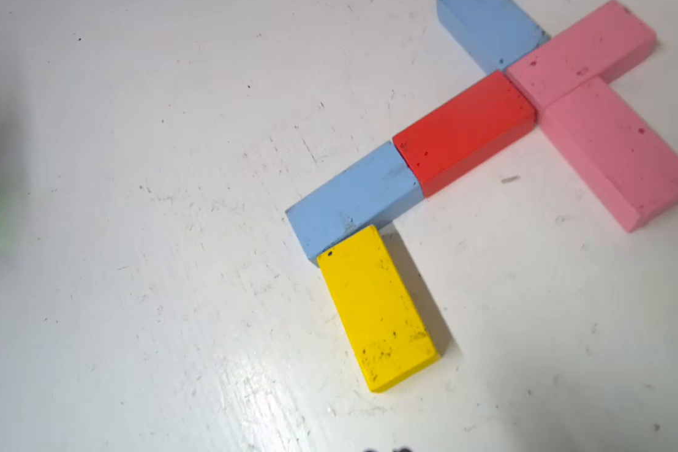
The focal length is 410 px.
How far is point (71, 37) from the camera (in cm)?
31.5
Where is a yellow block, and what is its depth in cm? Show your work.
Position in the image: (377, 316)
Opposite edges: (340, 242), (407, 377)
Size in the image = √((407 - 340)² + (377 - 242)²) = 151 px
True size ≈ 6.1 cm
Depth = focal length · true size / size in the image = 410 · 6.1 / 151 = 16.6 cm
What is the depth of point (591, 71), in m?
0.186
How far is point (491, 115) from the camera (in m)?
0.190
